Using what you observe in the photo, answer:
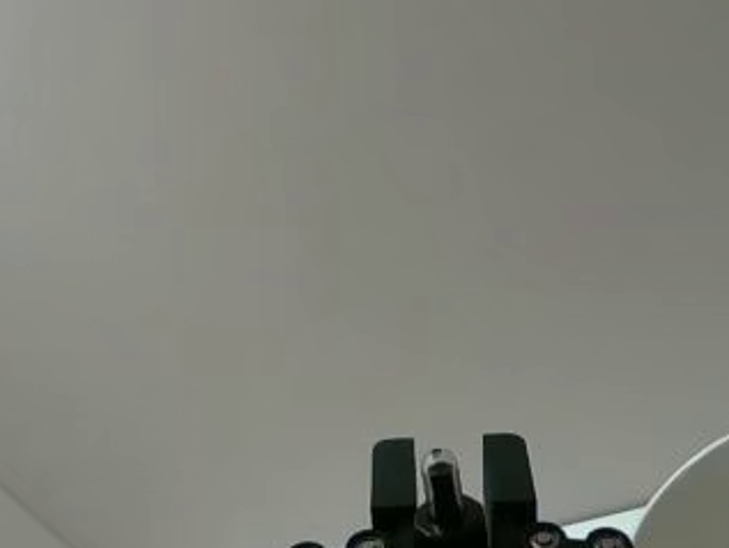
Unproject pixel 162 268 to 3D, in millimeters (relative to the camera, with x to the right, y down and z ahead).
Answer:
(-121, -4, 559)

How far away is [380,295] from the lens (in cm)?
49.3

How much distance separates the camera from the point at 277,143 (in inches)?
17.76

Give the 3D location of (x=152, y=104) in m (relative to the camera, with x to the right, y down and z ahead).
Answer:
(-0.109, -0.088, 0.471)

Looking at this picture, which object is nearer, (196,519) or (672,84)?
(672,84)

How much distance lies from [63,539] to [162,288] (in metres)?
0.454

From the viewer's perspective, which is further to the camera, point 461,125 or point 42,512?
point 42,512

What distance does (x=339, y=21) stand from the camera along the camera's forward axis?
0.388 m

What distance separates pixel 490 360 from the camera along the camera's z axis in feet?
1.600

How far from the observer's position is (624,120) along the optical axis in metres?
0.359

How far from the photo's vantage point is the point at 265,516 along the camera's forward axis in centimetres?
70.3

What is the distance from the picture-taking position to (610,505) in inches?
20.43

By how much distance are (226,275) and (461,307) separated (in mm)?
147

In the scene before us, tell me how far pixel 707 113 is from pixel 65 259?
1.354ft

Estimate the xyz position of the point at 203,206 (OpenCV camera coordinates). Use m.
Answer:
(-0.088, -0.038, 0.507)

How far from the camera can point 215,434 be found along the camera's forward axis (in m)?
0.655

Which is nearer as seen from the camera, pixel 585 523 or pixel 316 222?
pixel 316 222

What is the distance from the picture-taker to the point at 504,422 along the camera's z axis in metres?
0.517

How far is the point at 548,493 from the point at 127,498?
0.403m

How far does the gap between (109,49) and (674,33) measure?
10.98 inches

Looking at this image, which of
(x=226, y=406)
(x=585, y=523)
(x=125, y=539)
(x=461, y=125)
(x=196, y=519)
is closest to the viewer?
(x=461, y=125)

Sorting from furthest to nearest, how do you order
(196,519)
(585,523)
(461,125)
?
(196,519), (585,523), (461,125)

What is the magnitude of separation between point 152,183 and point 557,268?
231 mm
